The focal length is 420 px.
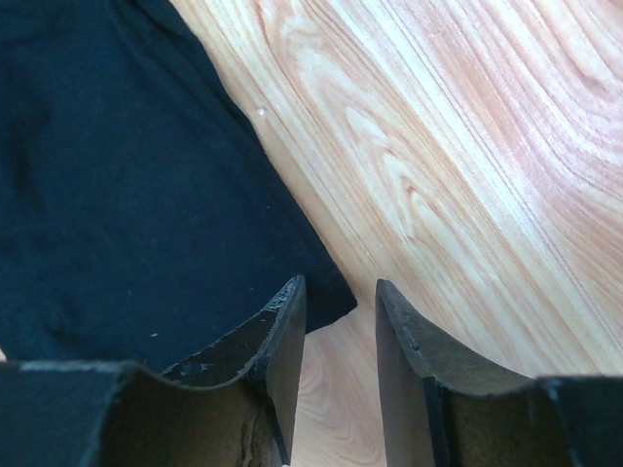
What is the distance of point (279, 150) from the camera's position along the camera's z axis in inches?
6.17

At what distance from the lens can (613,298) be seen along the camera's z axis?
133 millimetres

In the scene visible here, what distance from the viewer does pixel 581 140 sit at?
0.124 metres

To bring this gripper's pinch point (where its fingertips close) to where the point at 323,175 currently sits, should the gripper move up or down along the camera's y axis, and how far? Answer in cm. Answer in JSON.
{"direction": "up", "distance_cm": 4.0}

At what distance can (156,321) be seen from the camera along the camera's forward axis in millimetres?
191

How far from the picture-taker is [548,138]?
0.416ft

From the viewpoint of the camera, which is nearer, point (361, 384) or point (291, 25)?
point (291, 25)

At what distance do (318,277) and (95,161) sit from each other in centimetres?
10.2

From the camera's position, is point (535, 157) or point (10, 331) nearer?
point (535, 157)

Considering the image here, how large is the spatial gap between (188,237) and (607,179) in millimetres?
152

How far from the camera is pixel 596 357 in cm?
13.9

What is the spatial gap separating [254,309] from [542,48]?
0.453 feet

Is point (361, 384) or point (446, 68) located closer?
point (446, 68)

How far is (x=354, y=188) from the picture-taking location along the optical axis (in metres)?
0.151

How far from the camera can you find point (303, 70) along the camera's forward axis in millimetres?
146

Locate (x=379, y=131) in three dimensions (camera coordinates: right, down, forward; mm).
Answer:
(23, -35, 143)

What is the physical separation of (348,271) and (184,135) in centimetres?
7.9

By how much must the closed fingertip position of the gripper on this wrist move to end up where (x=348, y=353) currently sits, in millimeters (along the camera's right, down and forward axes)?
(5, 30, 22)

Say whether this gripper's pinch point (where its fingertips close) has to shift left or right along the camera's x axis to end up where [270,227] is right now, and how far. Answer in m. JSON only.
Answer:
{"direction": "left", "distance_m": 0.026}

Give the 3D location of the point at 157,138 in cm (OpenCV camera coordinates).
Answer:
(-5.8, -3.6, 16.4)

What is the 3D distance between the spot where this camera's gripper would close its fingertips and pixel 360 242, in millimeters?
19

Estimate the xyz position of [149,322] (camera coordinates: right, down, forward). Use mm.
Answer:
(-72, 40, 192)

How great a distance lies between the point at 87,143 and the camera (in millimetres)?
175

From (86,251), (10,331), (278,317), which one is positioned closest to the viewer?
(278,317)

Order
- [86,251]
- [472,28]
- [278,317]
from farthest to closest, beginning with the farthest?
1. [86,251]
2. [472,28]
3. [278,317]

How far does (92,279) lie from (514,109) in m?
0.183

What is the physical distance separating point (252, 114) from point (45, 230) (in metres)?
0.111
